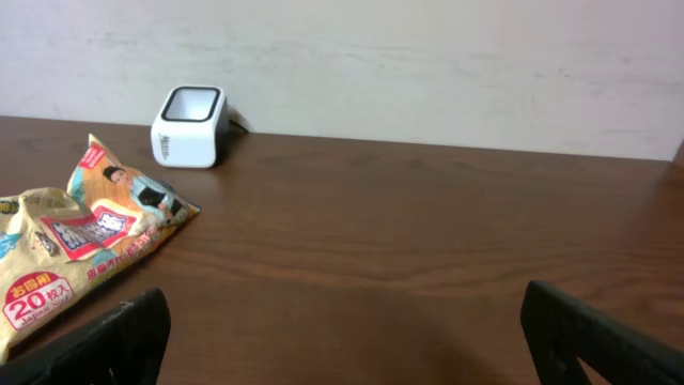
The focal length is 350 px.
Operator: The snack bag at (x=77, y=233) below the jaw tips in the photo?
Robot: No
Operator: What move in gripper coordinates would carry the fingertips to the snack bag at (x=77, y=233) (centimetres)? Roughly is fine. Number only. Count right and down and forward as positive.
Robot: (-23, 9, 18)
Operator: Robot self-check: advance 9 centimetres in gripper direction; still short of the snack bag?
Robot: Yes
